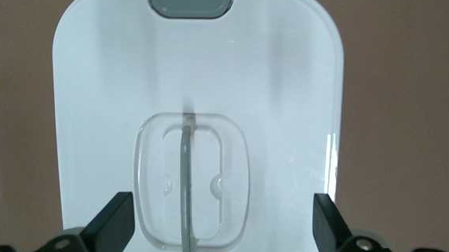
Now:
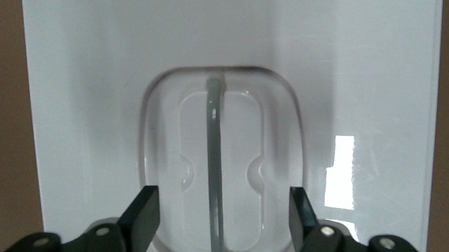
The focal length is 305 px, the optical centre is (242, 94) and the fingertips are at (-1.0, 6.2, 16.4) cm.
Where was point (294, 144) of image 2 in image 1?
[243, 166]
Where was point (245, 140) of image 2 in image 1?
[208, 163]
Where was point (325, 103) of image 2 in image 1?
[263, 140]
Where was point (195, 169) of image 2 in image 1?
[173, 181]
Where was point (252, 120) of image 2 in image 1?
[214, 149]
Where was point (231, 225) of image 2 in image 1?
[198, 221]
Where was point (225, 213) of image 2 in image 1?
[193, 212]
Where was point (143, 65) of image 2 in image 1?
[138, 109]
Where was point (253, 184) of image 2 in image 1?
[214, 193]
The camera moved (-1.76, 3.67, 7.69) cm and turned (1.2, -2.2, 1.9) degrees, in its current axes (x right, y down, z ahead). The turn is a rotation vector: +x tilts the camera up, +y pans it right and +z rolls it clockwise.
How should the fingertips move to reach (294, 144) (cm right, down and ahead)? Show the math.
Match in image 1: (243, 166)
Lens distortion: small
Without the rotation = (243, 166) rotated by (-1.2, 2.2, -1.9) degrees = (257, 173)
Disparity in x = 257 - 294 = -37 px
Pixels from centre = 257 - 242 = 15 px
Depth = (focal length * move right - pixels from centre * move ahead) / disparity = (305 * (-1.76) - 15 * 7.69) / (-37) = (-536.8 - 115.35) / (-37) = -652.15 / (-37) = 17.6 cm
Right of the camera = (x - centre x) * depth / focal length = (294 - 242) * 17.6 / 305 = 3.0 cm
Down from the camera = (y - centre y) * depth / focal length = (144 - 94) * 17.6 / 305 = 2.9 cm
Offset = (right, down, depth) - fingertips = (3.0, 2.9, 17.6) - (-1.0, 6.2, 16.4) = (4.0, -3.3, 1.2) cm
Between the fingers? no
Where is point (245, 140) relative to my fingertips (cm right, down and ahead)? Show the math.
Match in image 1: (208, 163)
Lens distortion: small
Without the rotation = (208, 163) rotated by (-1.2, 2.2, -1.9) degrees = (222, 170)
Disparity in y = 170 - 140 = 30 px
Pixels from centre = 170 - 94 = 76 px
Depth = (focal length * move down - pixels from centre * move ahead) / disparity = (305 * 3.67 - 76 * 7.69) / 30 = (1119.35 - 584.44) / 30 = 534.91 / 30 = 17.8 cm
Right of the camera = (x - centre x) * depth / focal length = (245 - 242) * 17.8 / 305 = 0.2 cm
Down from the camera = (y - centre y) * depth / focal length = (140 - 94) * 17.8 / 305 = 2.7 cm
Offset = (right, down, depth) - fingertips = (0.2, 2.7, 17.8) - (-1.0, 6.2, 16.4) = (1.2, -3.5, 1.4) cm
Between the fingers? no
